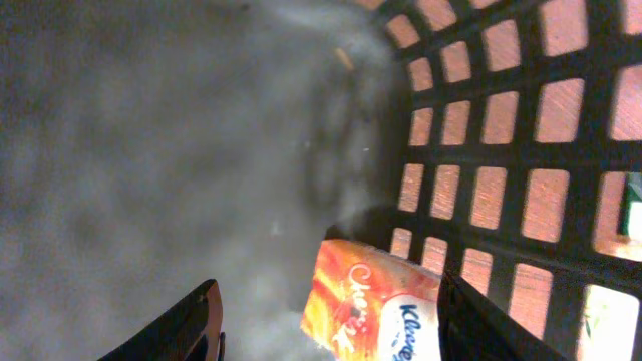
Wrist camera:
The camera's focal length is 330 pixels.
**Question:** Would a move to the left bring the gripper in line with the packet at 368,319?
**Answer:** No

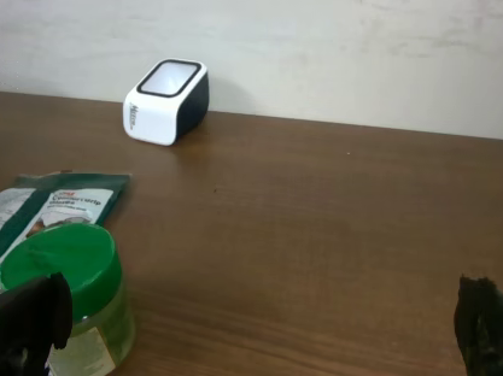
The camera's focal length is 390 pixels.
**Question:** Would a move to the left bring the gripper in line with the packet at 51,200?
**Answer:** Yes

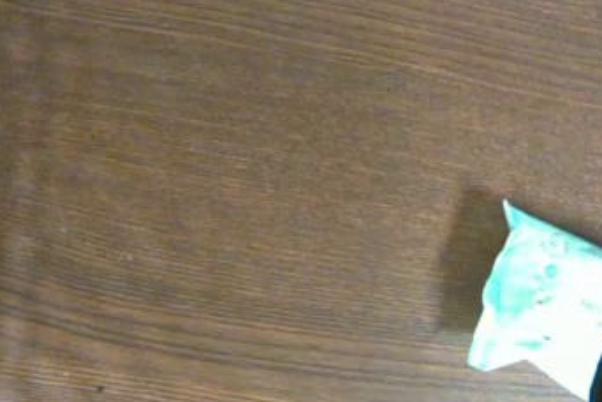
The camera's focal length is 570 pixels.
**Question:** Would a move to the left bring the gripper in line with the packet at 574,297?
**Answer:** No

